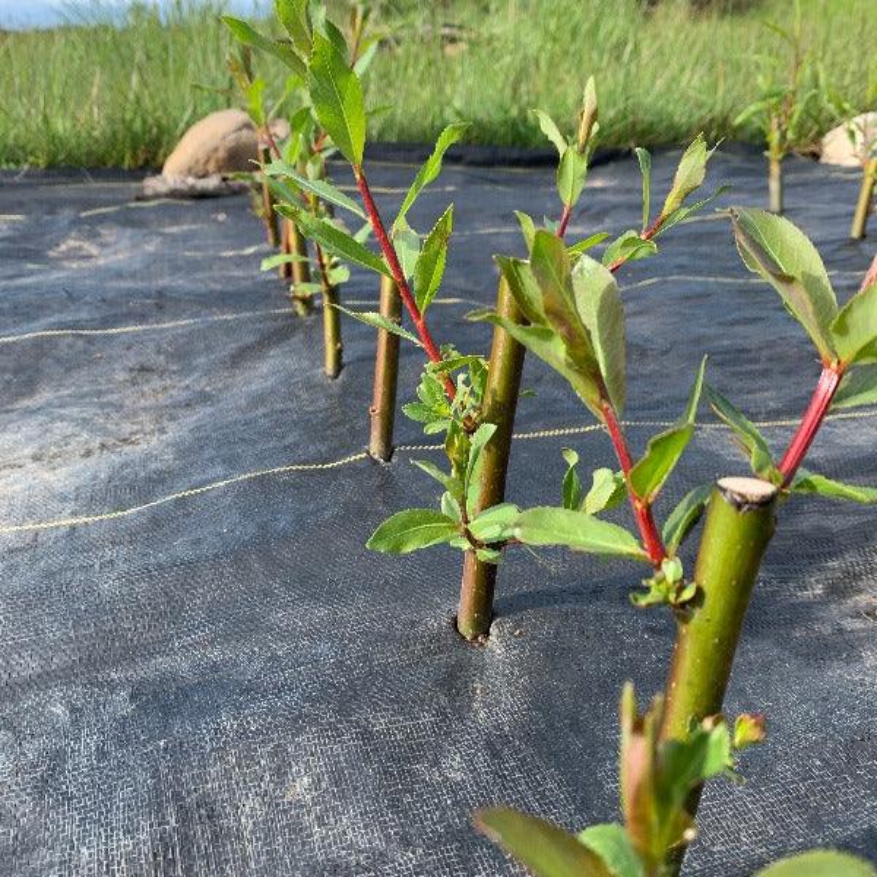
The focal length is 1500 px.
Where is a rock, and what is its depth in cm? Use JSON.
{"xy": [212, 157], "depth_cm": 272.6}
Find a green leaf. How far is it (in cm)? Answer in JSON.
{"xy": [602, 323], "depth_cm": 59.3}
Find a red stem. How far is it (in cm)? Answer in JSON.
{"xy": [398, 276], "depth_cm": 82.5}
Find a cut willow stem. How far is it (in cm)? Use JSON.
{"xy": [491, 462], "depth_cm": 88.4}
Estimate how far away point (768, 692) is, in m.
0.930
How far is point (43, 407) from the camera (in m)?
1.482
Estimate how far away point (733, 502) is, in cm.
58.5
